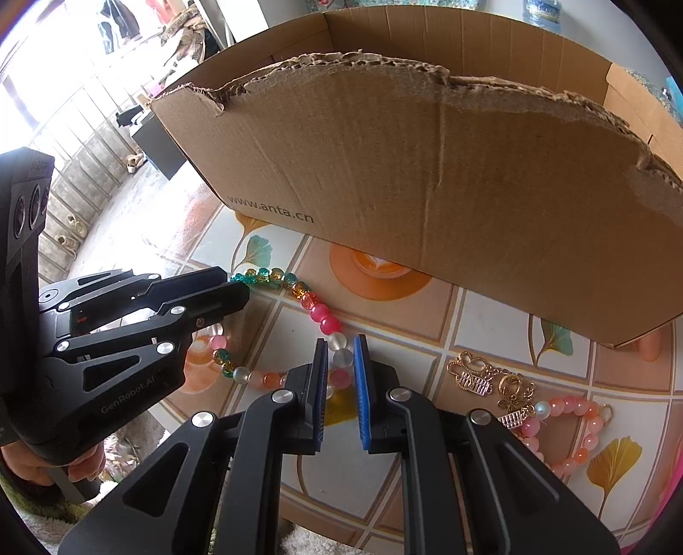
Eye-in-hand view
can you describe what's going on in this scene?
black gripper jaws are reaching over a tiled-pattern surface with colorful beaded bracelets on it, and another black gripper comes in from the left with a hand behind it. a torn-edged cardboard box sits at the back of the surface. there's a bright area with railings and some clutter in the upper left.
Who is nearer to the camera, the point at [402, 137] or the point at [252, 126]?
point at [402, 137]
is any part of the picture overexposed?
yes, the upper left by the railings is very bright and washed out.
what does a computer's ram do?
it temporarily holds the data and programs the computer is using so they can be accessed quickly.
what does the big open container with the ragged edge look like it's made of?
it looks like it's made of brown corrugated cardboard.
